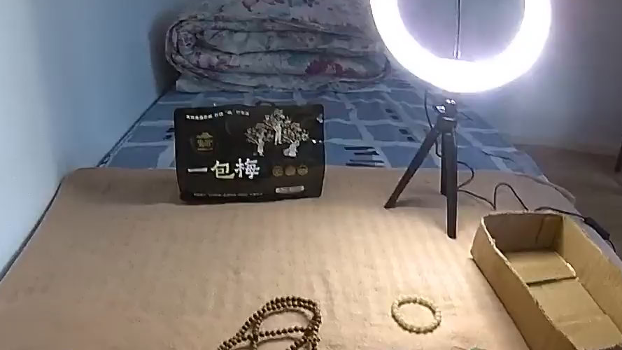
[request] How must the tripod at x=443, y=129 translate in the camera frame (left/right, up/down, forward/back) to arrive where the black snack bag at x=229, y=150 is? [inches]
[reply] left by 12.6 inches, down by 1.1 inches, forward by 2.7 inches
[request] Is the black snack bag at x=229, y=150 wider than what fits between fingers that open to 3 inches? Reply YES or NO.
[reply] YES
